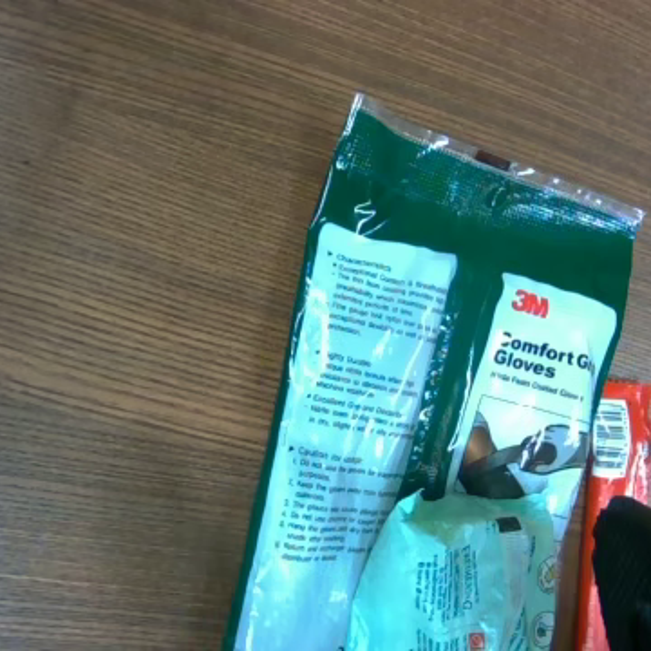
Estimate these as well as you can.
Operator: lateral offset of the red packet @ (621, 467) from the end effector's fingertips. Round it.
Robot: The lateral move that lines the hand up with the red packet @ (621, 467) is 0.14 m to the right.
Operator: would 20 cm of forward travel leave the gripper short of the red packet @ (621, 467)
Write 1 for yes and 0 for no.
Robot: 0
